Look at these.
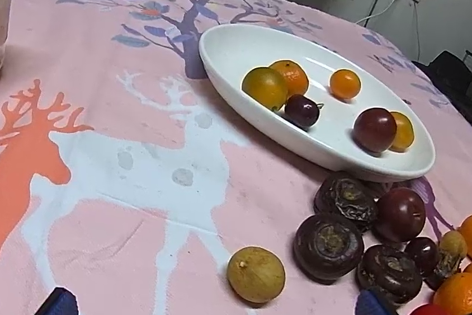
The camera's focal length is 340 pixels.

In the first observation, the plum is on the right.
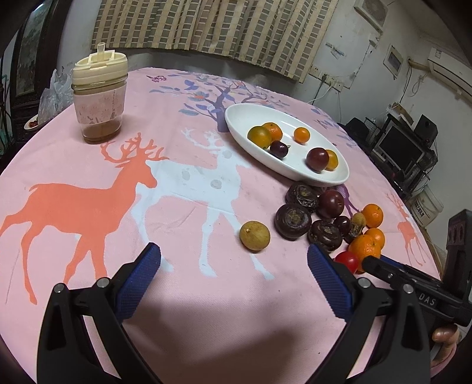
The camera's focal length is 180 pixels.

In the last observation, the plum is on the right.
